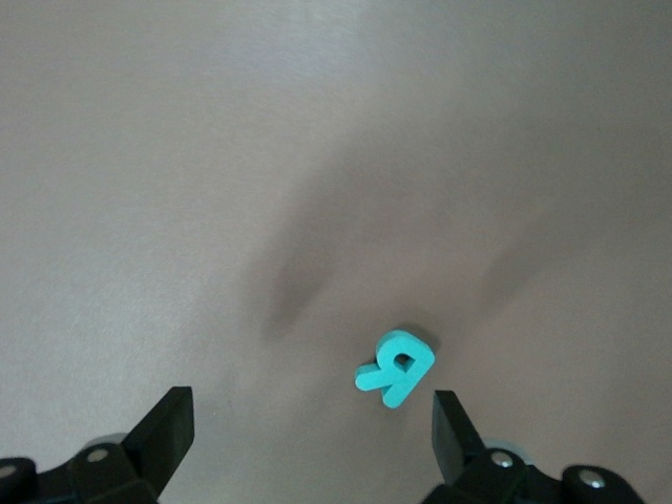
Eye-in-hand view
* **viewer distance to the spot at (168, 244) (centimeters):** 18
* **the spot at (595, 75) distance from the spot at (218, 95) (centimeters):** 16
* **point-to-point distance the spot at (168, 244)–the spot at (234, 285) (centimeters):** 3
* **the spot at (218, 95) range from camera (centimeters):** 17
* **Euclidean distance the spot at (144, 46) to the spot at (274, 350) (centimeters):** 14
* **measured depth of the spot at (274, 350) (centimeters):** 19
